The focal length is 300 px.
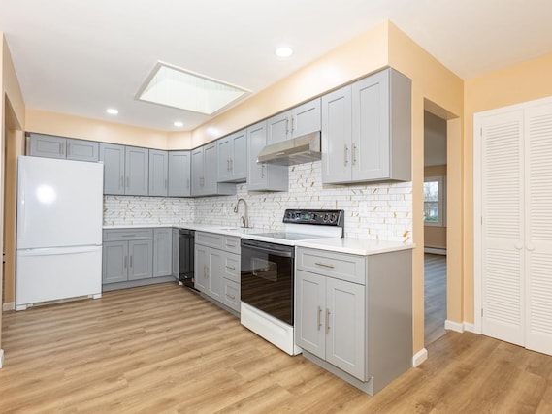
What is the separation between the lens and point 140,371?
7.31 ft

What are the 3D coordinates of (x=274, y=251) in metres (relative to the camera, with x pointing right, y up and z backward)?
(-0.02, -0.39, -2.62)

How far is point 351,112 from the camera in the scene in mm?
2408

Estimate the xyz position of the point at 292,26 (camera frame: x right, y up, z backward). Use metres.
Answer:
(0.13, 1.40, -2.29)

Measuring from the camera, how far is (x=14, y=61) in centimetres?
287

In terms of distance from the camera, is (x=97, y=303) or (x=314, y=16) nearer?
(x=314, y=16)

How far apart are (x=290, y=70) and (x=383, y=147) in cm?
139

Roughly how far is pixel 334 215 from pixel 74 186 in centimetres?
344

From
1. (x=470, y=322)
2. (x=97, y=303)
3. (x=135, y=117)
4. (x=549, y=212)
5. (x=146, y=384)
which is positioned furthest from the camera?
(x=135, y=117)

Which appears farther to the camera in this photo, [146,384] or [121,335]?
[121,335]

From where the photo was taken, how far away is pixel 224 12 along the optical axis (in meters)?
2.13

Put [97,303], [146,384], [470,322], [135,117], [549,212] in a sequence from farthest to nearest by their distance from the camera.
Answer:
[135,117]
[97,303]
[470,322]
[549,212]
[146,384]

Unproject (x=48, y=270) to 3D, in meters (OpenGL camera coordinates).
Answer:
(-2.90, -0.81, -3.72)

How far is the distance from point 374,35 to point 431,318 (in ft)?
9.79

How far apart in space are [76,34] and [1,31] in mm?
582

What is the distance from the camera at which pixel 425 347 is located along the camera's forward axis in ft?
8.78

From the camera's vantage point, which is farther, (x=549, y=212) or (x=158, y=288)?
(x=158, y=288)

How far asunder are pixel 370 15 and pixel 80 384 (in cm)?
334

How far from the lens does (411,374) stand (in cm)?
222

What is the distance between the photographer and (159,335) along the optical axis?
2.86 m

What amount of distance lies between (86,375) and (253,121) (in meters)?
2.91

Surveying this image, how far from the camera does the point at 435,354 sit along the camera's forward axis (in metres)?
2.54

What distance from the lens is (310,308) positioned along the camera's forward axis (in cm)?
231
